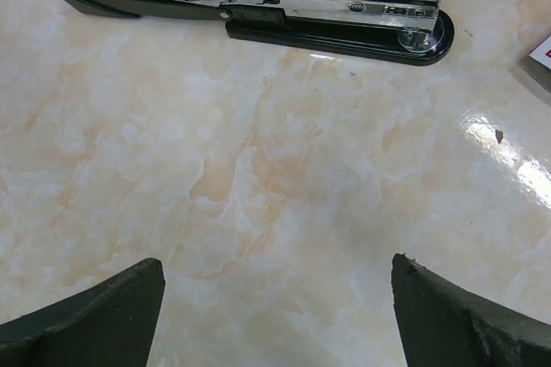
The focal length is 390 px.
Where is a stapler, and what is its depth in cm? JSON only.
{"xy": [390, 26], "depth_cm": 23.6}
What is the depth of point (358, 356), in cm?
24.9
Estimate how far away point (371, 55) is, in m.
0.257
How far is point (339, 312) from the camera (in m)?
0.254
